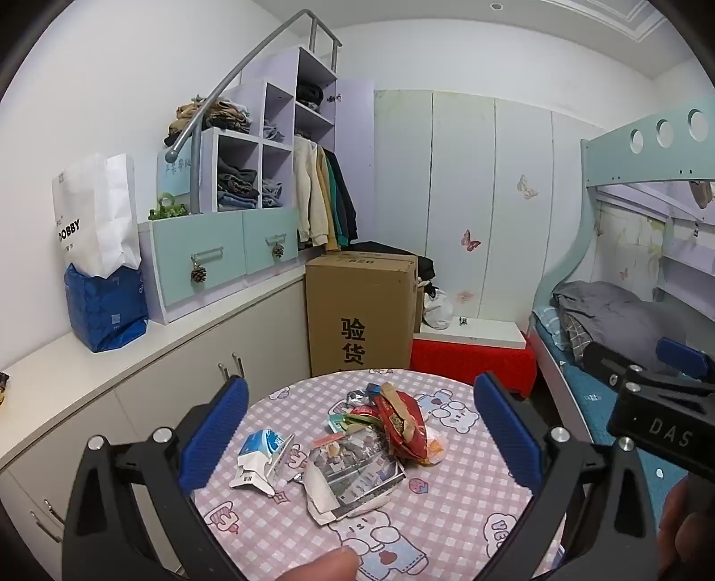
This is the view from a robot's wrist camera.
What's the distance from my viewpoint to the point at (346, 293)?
3.7 ft
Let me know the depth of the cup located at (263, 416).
I can't tell, because I don't see any cup.
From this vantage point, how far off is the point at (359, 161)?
5.1 ft
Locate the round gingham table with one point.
(446, 514)
